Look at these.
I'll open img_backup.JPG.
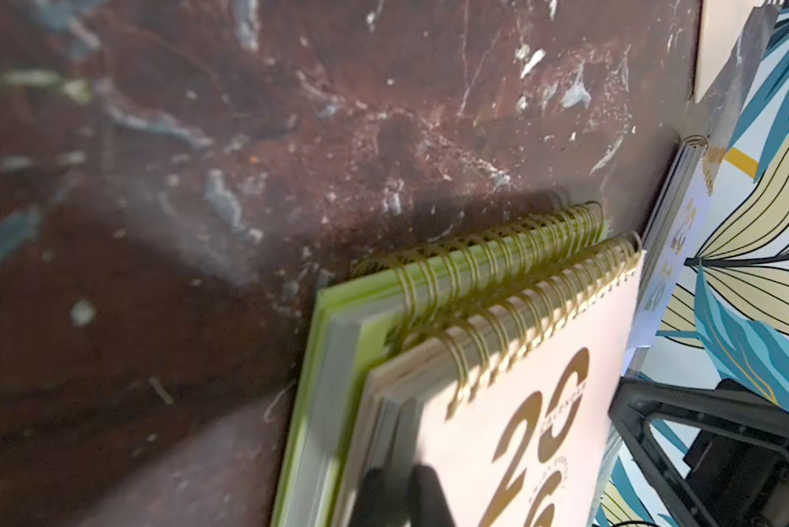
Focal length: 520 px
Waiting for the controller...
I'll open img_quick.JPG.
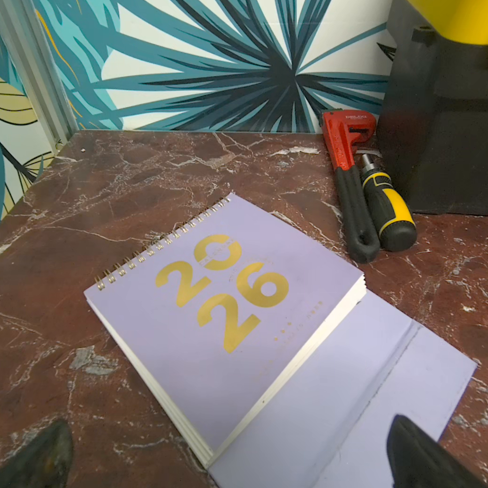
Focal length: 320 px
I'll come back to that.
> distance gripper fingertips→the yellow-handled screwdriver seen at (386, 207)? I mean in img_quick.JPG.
22.0 cm
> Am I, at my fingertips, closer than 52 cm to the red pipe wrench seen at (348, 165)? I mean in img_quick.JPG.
yes
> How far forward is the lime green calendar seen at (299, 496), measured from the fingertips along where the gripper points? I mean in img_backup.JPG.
0.5 cm
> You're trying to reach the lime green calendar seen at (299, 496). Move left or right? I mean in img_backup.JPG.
left
